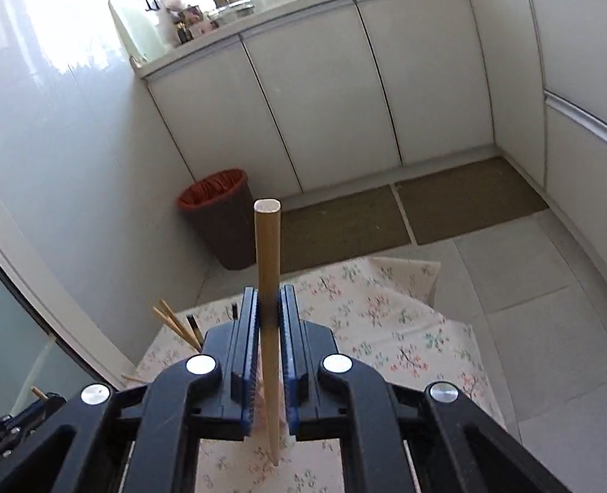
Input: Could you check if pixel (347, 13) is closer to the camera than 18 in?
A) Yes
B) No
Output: B)
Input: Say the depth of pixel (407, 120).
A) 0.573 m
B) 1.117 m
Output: B)
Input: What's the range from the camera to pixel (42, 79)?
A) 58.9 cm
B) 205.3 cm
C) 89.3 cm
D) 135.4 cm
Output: A)
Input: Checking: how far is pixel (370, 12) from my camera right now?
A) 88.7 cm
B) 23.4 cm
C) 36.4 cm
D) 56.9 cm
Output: A)
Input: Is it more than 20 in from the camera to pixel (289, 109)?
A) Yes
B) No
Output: A)
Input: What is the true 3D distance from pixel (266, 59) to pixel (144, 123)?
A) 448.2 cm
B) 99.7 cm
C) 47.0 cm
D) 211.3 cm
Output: C)
